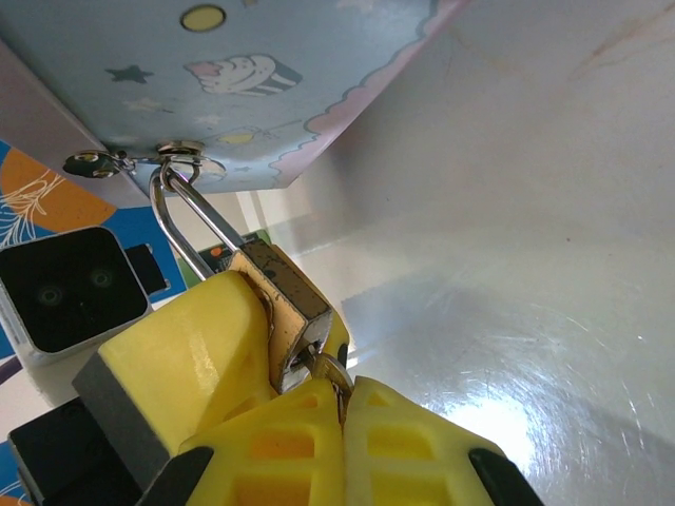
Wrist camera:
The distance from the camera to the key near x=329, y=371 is 9.4cm.
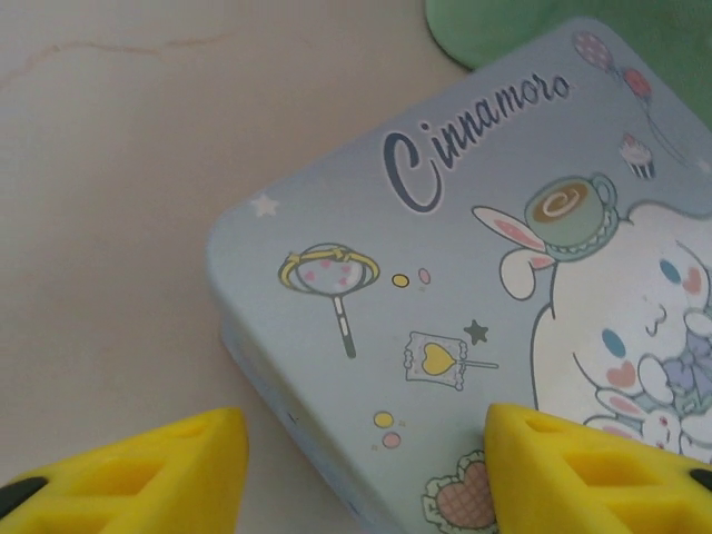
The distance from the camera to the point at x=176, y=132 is 17.9cm.
